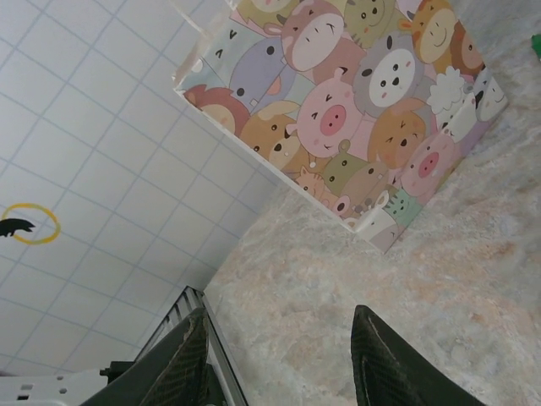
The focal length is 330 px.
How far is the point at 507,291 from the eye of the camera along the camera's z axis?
0.255m

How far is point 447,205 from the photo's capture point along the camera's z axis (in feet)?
1.099

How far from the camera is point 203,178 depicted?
63.1cm

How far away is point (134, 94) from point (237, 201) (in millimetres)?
268

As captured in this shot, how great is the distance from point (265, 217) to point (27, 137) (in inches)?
15.57

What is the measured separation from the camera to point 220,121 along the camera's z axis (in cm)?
24.5

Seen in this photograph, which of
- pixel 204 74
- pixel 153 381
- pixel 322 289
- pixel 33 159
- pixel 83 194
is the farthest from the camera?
pixel 83 194

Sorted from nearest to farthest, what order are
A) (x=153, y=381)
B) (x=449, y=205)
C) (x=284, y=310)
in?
(x=153, y=381), (x=449, y=205), (x=284, y=310)

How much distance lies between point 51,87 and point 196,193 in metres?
0.281

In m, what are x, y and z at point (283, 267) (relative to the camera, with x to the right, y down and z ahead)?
(0.014, 0.093, 0.481)

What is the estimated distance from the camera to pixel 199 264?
2.200 feet

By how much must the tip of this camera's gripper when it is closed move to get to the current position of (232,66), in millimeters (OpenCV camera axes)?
(-31, -131, 138)

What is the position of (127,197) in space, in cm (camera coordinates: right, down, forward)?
(-25.9, -1.1, 58.3)

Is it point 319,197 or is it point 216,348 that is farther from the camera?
point 216,348

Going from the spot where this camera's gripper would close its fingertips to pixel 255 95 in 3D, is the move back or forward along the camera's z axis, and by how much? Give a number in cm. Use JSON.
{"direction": "forward", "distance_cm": 15.1}

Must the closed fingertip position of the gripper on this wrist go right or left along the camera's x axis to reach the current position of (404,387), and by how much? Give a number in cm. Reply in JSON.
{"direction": "right", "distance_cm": 2.1}

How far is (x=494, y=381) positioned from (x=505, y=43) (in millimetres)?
382

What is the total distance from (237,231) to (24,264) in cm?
36.9

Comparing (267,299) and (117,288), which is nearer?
(267,299)

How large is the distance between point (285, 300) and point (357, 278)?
0.113 metres

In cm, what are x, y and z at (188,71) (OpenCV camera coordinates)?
(-5.8, -9.1, 22.7)

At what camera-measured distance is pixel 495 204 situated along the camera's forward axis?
299 millimetres

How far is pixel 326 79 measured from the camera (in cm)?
26.0

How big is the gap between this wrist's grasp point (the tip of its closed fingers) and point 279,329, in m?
0.346

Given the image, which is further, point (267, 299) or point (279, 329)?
point (267, 299)

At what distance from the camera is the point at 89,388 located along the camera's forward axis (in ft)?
1.034

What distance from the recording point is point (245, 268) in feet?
1.816
